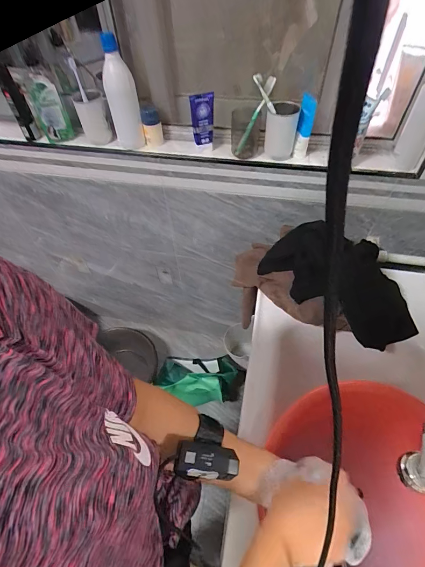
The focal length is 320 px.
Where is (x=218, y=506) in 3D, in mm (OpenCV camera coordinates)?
(22, 867, 1243)

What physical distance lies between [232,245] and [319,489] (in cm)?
87.9

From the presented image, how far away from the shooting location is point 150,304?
5.448ft

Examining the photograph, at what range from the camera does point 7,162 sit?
3.391 ft

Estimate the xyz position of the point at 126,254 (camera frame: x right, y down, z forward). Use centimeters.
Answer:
(-36.6, -12.5, 136.3)

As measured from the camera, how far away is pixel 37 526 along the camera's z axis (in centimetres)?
20.4

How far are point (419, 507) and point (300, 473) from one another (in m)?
0.33

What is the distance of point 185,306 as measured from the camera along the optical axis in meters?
1.60

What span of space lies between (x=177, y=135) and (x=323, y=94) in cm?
43.6

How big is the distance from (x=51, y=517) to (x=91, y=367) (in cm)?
11.6

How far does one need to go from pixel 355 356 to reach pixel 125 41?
87.7 centimetres

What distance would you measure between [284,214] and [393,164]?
1.014 feet

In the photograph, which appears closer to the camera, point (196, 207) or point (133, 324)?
point (196, 207)

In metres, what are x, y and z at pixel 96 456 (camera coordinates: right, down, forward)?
(-0.094, 0.141, 0.260)

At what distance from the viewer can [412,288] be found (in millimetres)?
807

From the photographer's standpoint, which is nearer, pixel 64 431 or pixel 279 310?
pixel 64 431

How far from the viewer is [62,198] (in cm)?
112.8

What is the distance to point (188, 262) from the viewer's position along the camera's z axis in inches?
51.37

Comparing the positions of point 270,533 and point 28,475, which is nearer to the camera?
point 28,475

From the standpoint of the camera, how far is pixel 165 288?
1.50 m

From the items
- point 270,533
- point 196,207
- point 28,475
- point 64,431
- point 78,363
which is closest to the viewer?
point 28,475

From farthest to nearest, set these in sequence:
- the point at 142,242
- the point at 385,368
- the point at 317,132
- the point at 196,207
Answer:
1. the point at 142,242
2. the point at 196,207
3. the point at 317,132
4. the point at 385,368

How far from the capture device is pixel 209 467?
360mm
